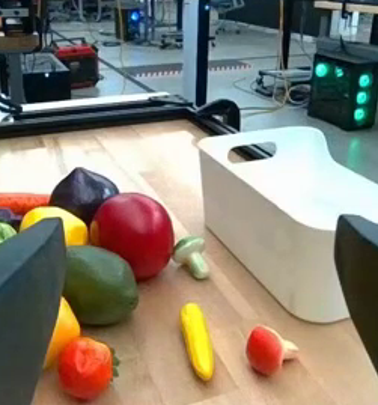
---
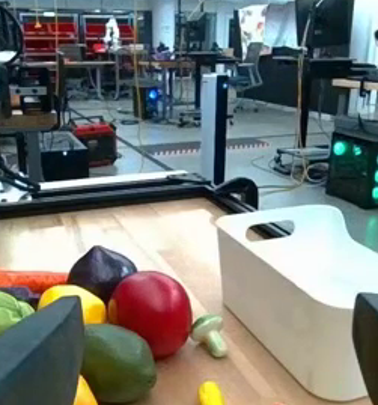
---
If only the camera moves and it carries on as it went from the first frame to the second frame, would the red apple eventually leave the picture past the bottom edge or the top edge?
The bottom edge.

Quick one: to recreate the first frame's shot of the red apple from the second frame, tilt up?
No.

